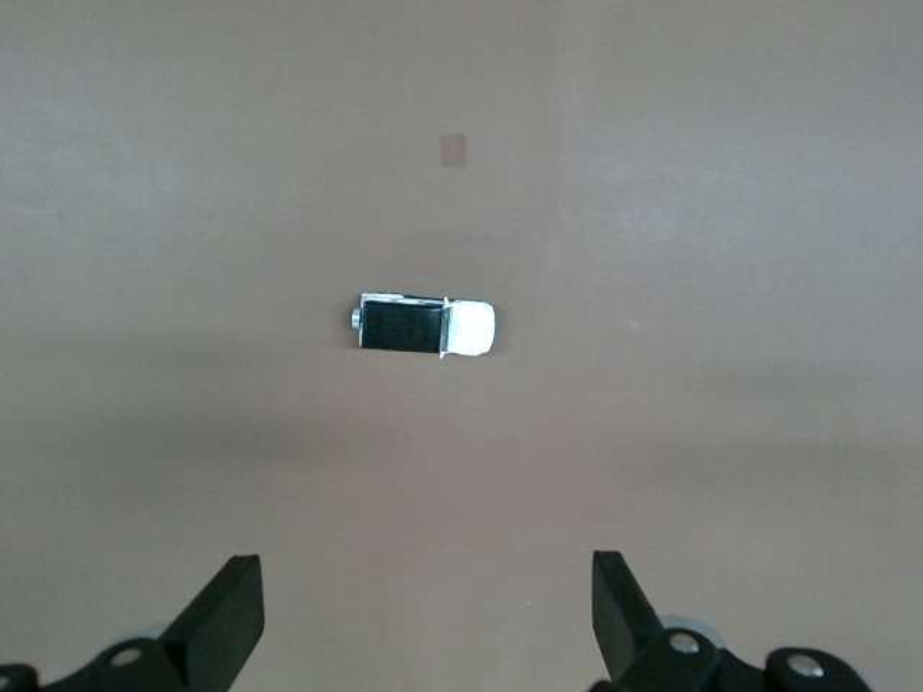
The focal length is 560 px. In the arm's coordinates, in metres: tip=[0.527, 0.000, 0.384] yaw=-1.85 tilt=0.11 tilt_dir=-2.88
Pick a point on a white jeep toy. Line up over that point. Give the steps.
White jeep toy: at (429, 325)
Going straight down, the gripper lands at: (433, 352)
Gap right in the picture ≈ -0.004 m
Gap up in the picture ≈ 0.026 m
Picture right, in the arm's axes = (cos(yaw), sin(yaw)) = (cos(-1.85), sin(-1.85)) = (-0.276, -0.961)
Picture up, in the arm's axes = (-sin(yaw), cos(yaw)) = (0.961, -0.276)
Move = gap right × picture right + gap up × picture up = -0.004 × (-0.276, -0.961) + 0.026 × (0.961, -0.276) = (0.026, -0.003) m
New position = tip + move = (0.527, 0.000) + (0.026, -0.003) = (0.553, -0.003) m
Length of the move = √(0.026² + (-0.003)²) = 0.026 m
Already lined up (within 0.02 m)? 0.026 ≥ 0.02, so no
